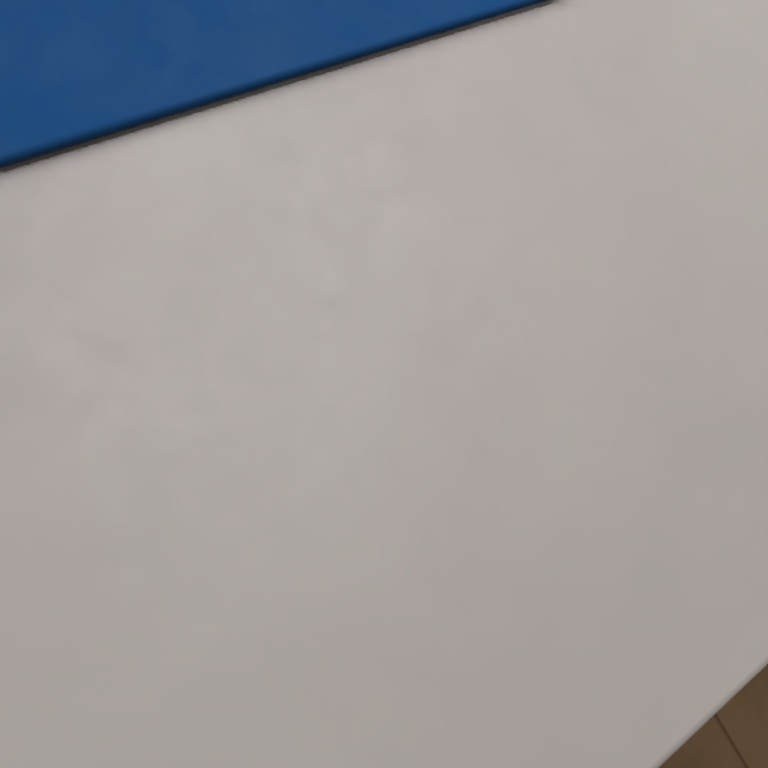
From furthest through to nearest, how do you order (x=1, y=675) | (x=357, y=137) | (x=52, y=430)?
(x=357, y=137)
(x=52, y=430)
(x=1, y=675)

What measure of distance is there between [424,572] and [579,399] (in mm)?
103

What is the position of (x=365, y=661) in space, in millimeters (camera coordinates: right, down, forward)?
(-7, 99, 249)

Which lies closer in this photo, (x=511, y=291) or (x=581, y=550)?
(x=581, y=550)

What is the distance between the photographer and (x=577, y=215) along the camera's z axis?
33.2 centimetres

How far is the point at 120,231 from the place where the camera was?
26.6cm

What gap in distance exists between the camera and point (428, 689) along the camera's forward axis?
0.253m

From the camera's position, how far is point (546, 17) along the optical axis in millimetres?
361

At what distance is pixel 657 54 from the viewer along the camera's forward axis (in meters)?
0.377

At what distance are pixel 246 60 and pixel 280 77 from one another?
0.60 inches

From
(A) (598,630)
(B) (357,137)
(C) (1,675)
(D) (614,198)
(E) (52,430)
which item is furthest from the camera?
(D) (614,198)

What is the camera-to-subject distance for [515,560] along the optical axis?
0.276 meters

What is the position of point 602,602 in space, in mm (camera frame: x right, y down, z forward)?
(88, 88, 282)

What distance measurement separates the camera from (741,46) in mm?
399

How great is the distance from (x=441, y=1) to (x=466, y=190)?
0.321 ft

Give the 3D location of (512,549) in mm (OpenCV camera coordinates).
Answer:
(51, 65, 277)

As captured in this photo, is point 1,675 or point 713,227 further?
point 713,227

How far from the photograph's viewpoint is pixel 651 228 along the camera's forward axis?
34.3cm

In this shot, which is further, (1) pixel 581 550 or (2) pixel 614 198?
(2) pixel 614 198

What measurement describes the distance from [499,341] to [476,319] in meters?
0.014

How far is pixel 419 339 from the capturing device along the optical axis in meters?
0.290

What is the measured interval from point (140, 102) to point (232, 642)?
20.8 cm

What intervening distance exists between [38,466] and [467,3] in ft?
0.932
